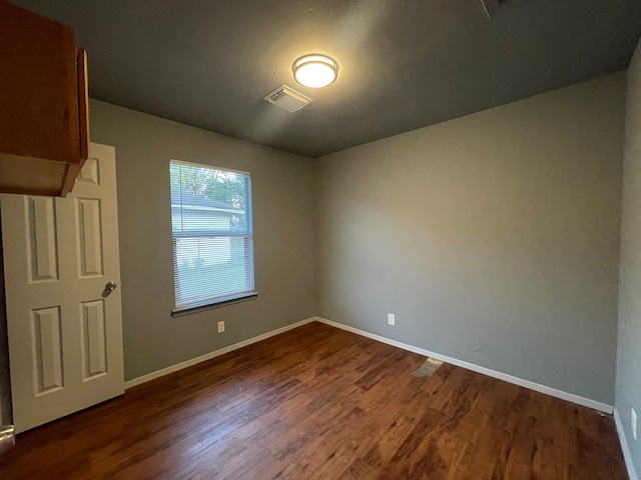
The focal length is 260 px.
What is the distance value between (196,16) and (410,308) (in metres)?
3.02

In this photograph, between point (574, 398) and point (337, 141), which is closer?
point (574, 398)

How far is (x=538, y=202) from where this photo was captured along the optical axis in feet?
6.99

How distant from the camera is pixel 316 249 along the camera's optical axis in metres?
3.94

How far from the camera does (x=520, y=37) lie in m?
1.47

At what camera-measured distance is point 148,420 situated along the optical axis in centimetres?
187

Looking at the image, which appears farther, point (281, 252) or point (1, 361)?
point (281, 252)

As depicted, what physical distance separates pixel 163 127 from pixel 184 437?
2582mm

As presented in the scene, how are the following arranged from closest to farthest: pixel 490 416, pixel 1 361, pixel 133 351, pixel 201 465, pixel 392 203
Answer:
pixel 1 361 < pixel 201 465 < pixel 490 416 < pixel 133 351 < pixel 392 203

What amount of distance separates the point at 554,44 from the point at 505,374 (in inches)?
99.7

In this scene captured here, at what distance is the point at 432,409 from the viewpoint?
198 centimetres

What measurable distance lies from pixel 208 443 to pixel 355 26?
8.73 feet

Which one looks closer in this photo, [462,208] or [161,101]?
[161,101]

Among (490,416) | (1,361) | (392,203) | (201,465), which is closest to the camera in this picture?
(1,361)

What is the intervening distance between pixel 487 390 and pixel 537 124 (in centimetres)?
227

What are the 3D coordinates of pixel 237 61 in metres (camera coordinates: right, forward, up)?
(-0.54, 1.68, 1.17)

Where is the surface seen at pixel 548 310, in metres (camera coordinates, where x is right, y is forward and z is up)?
(1.87, 2.11, -0.58)

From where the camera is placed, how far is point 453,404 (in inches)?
80.2

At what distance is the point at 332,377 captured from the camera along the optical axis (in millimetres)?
2412

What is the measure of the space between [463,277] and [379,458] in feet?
5.71

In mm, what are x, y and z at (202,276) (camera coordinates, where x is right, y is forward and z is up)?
(-1280, 2795, -397)

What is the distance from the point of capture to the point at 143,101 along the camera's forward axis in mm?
2143

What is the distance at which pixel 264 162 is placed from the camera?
3.28 metres
